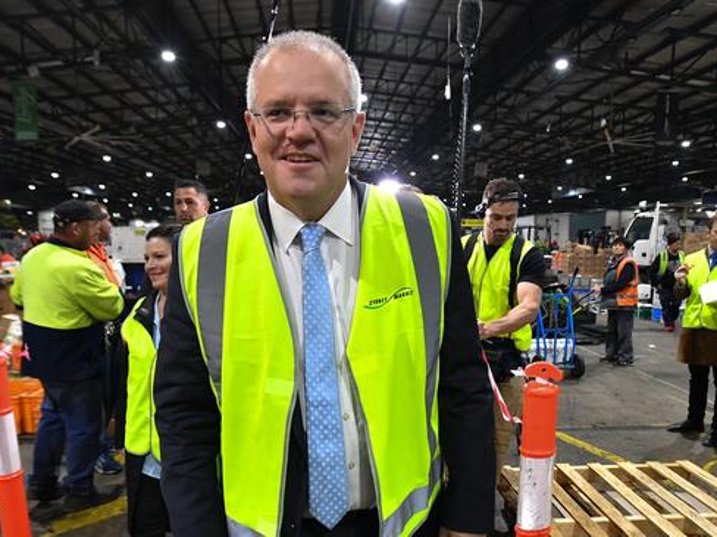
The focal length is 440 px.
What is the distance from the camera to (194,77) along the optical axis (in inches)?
453

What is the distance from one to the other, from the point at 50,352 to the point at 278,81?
3.04 m

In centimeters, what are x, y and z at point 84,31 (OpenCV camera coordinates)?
(-659, -570, 1043)

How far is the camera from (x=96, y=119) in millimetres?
17210

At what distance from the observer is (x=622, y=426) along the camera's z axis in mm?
4742

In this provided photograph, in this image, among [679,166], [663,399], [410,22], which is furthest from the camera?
[679,166]

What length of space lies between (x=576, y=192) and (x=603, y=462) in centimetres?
2665

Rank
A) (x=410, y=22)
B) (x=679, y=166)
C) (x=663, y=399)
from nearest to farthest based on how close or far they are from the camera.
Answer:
(x=663, y=399)
(x=410, y=22)
(x=679, y=166)

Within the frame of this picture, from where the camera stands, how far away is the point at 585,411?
5.14 m

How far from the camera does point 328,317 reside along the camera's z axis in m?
1.07

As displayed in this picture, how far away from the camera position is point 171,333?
112 centimetres

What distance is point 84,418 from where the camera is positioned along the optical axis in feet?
10.4

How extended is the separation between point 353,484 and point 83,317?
2.87m

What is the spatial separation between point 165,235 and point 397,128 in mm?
20367

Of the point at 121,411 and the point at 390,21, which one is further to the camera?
the point at 390,21

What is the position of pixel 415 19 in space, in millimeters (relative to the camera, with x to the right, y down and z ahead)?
(1374, -6088, 10752)

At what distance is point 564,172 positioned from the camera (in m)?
25.9

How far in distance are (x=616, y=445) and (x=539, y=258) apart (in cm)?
257

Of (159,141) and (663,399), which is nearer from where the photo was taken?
(663,399)

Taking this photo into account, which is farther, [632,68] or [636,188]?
[636,188]

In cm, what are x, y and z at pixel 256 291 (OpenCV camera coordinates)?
(-25, 5, 106)

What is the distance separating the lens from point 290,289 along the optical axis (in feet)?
3.60

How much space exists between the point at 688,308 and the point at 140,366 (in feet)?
16.0
